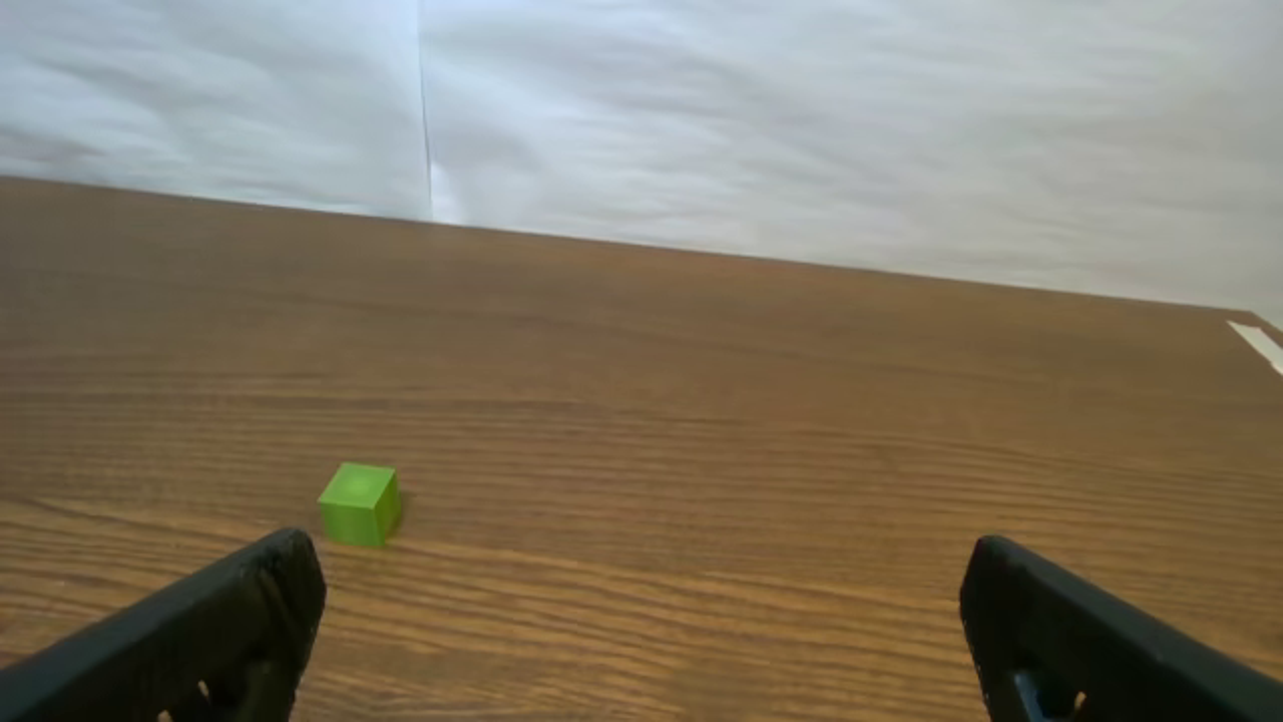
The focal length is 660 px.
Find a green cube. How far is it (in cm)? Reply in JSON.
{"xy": [361, 500], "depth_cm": 29.4}
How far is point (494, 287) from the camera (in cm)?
52.7
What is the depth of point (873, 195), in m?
0.583
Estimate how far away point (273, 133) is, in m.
0.596
